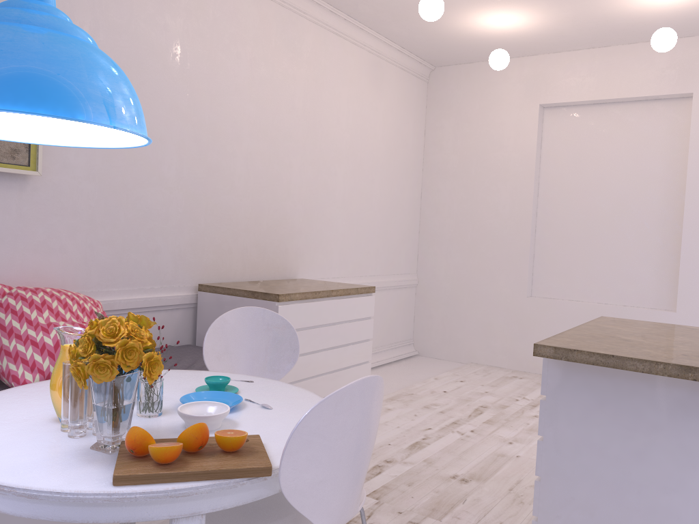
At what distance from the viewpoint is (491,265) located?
5.82 metres

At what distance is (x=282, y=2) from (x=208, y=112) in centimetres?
109

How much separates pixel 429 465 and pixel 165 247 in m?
1.94

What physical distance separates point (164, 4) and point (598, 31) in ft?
11.1

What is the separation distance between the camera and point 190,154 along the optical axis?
368cm

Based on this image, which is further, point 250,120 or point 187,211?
point 250,120

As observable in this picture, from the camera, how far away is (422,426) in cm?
386

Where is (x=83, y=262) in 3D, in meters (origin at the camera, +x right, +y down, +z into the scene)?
(-1.38, 0.00, 3.14)

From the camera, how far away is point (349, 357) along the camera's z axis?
159 inches

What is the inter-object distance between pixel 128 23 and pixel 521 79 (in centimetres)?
369

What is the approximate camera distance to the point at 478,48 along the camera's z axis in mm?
5473

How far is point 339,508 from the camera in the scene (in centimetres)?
152

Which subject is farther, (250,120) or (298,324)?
(250,120)

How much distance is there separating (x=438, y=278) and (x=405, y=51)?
2210 millimetres

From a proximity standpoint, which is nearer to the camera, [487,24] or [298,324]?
[298,324]

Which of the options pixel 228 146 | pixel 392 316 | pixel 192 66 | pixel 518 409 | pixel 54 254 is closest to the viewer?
pixel 54 254

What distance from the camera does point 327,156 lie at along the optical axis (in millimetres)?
4846

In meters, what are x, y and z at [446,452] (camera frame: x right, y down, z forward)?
(0.55, 1.07, 3.40)

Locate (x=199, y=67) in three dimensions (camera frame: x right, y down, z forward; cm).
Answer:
(-91, -118, 369)

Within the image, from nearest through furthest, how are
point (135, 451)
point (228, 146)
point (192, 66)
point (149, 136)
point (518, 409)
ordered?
point (135, 451), point (149, 136), point (192, 66), point (228, 146), point (518, 409)

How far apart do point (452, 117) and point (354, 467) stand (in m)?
5.01

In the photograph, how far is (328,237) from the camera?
493cm

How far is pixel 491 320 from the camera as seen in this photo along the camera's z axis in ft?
19.1
